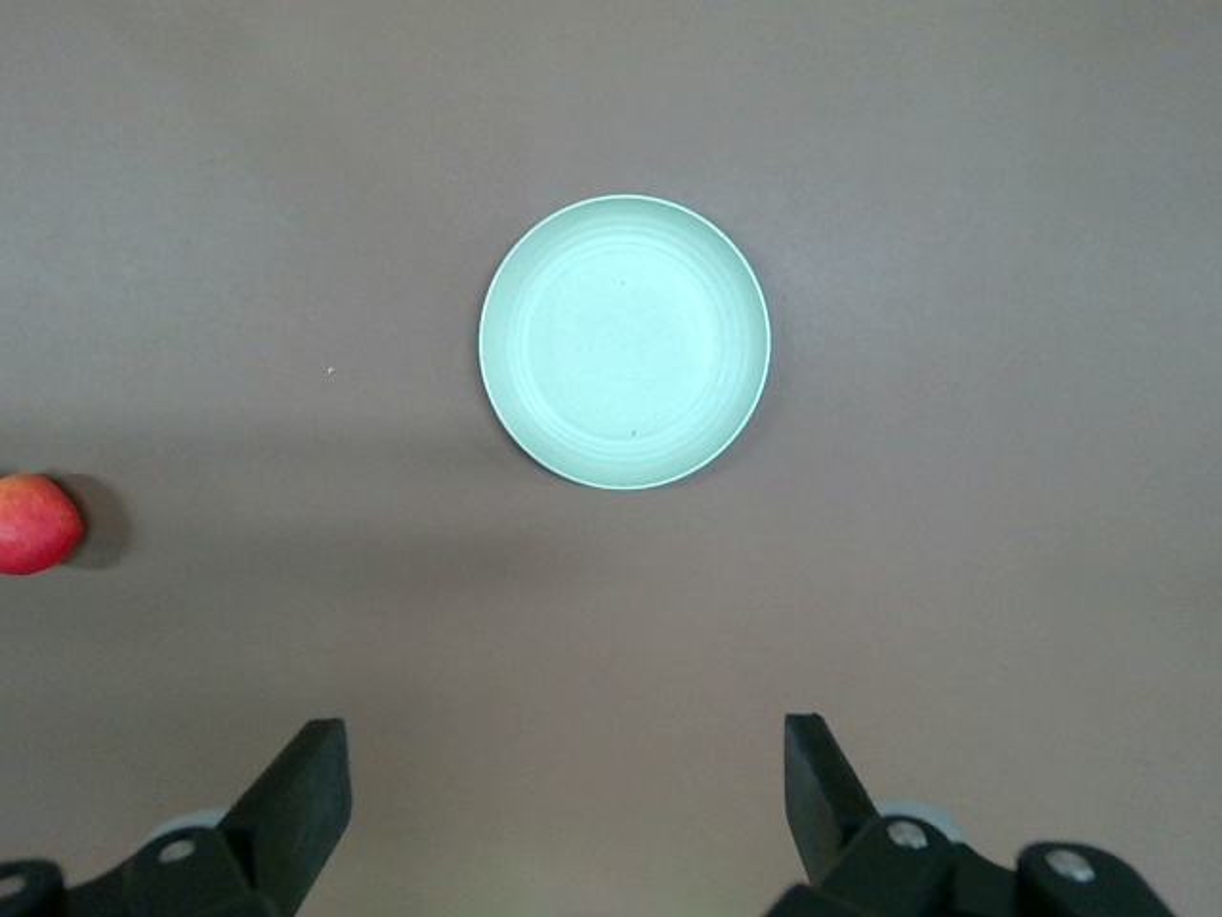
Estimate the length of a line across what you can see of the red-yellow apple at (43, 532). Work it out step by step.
Actual size ≈ 7.3 cm
Edges: (43, 476), (43, 570)
Size in the image = 570 − 476 = 94 px
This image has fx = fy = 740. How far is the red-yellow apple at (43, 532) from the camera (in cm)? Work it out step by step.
Depth = focal length × actual size ÷ size in the image = 740 × 7.3 ÷ 94 = 57.5 cm
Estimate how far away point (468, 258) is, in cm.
58.3
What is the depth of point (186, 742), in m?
0.65
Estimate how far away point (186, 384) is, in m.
0.60
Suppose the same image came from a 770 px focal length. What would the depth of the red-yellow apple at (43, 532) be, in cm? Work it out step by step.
Depth = focal length × actual size ÷ size in the image = 770 × 7.3 ÷ 94 = 59.8 cm
